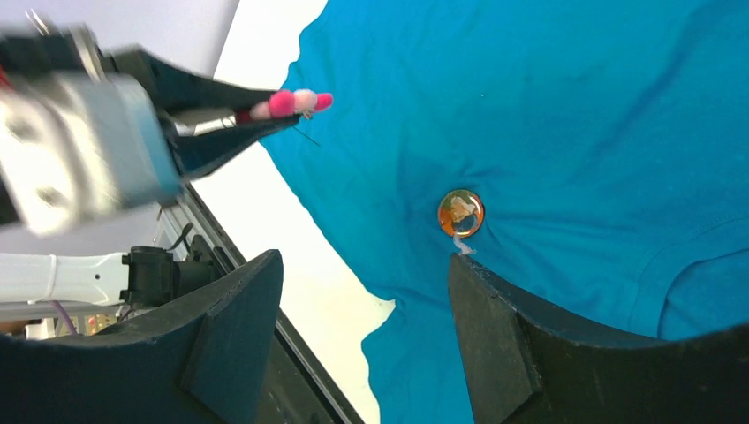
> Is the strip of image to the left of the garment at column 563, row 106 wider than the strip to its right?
Yes
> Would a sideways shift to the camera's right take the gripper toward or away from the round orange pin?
Toward
